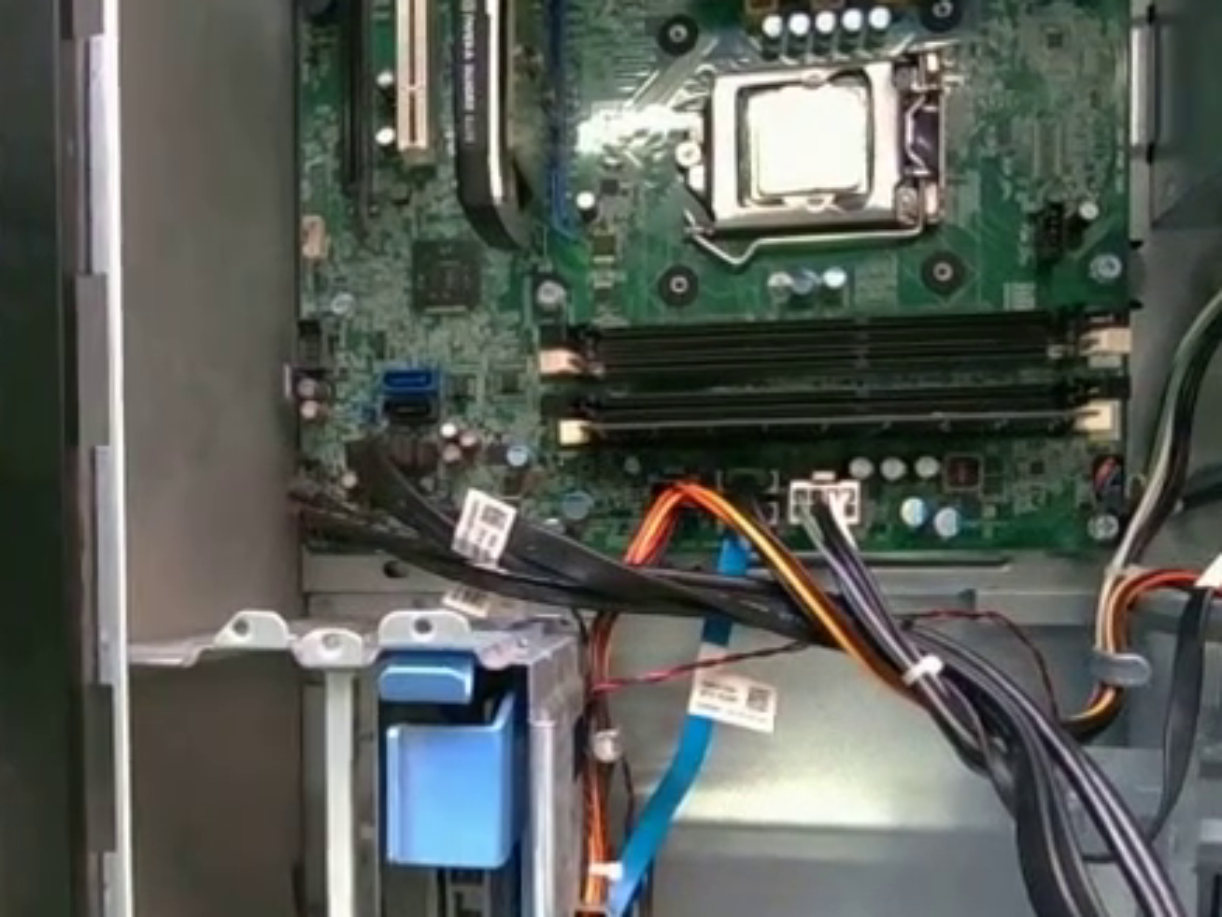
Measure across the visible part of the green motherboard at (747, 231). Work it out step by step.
Real span: about 24.1 cm
Edge pixels: (301, 231), (1128, 231)
Apparent span = 1128 - 301 = 827 px
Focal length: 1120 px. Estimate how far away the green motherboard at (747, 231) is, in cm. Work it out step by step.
Depth = focal length * real span / apparent span = 1120 * 24.1 / 827 = 32.6 cm
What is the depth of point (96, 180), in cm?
20.5
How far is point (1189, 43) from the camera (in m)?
0.293
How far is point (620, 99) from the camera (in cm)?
33.3
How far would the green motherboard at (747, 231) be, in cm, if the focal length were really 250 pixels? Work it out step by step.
Depth = focal length * real span / apparent span = 250 * 24.1 / 827 = 7.3 cm
